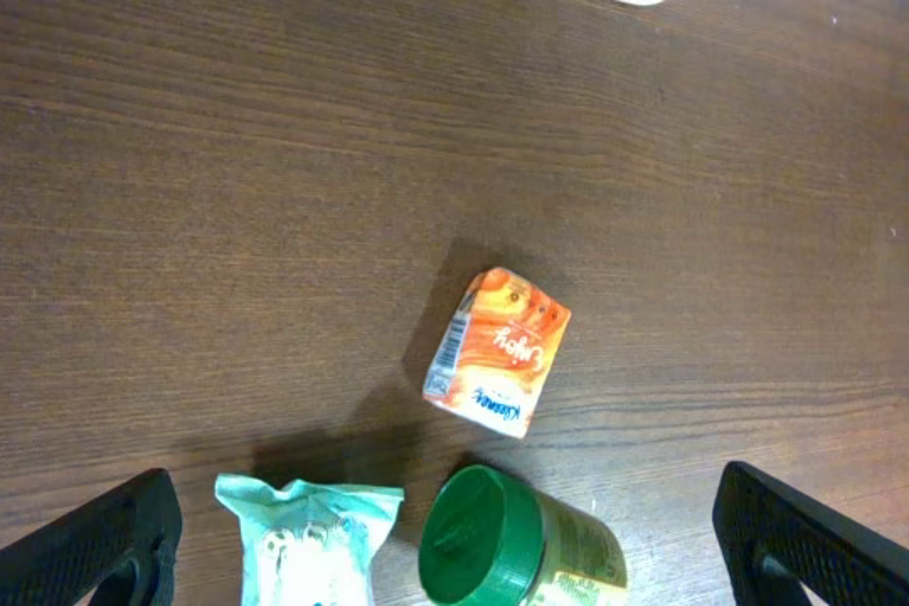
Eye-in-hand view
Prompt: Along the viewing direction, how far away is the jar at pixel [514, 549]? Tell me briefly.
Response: Maybe 23.2 centimeters.

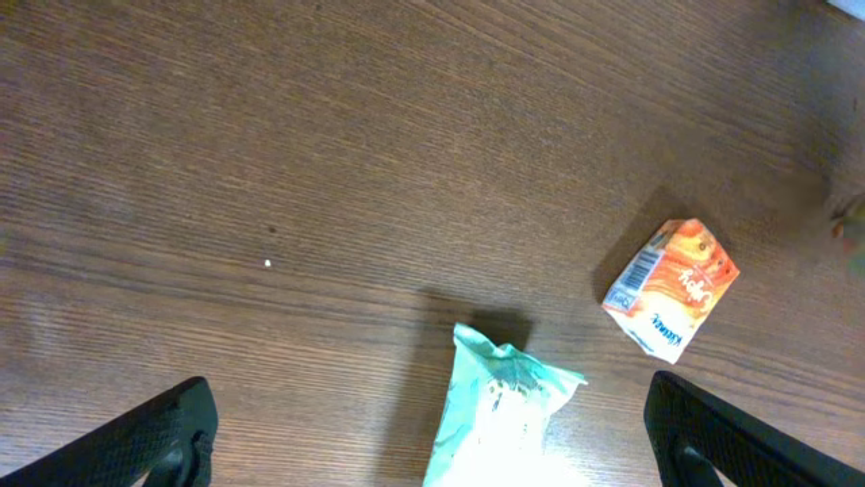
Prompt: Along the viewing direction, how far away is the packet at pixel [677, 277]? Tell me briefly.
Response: Maybe 25.8 centimeters.

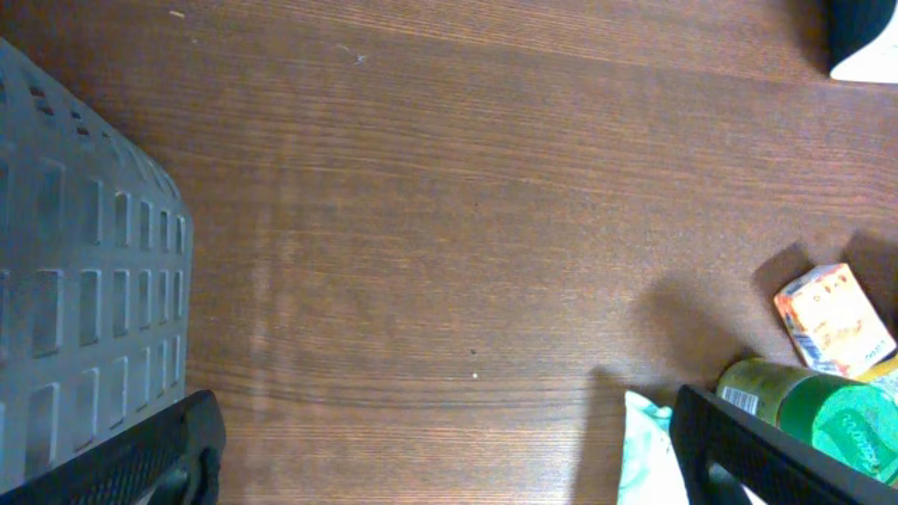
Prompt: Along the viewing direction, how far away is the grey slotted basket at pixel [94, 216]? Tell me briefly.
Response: Maybe 17.8 centimeters.

